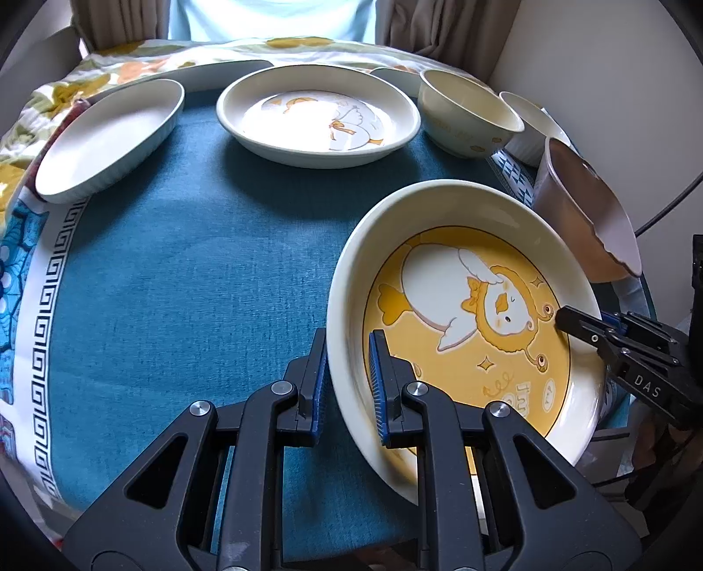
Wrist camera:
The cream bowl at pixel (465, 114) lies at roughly 0.181 m from the camera.
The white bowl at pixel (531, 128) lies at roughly 0.219 m from the camera.
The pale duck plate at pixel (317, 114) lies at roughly 0.222 m from the camera.
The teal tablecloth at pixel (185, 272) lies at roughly 0.136 m from the camera.
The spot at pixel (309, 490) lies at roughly 0.096 m from the camera.
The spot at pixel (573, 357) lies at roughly 0.143 m from the camera.
